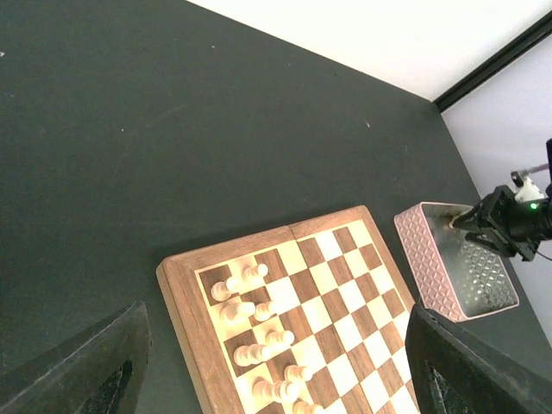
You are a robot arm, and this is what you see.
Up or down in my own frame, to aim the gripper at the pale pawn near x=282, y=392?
Down.
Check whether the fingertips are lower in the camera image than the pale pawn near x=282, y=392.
No.
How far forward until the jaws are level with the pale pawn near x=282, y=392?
Around 108 millimeters.
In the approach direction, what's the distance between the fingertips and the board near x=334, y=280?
Around 230 millimeters.
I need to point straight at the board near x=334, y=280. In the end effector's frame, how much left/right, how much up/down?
Right 58 millimeters, down 159 millimeters.
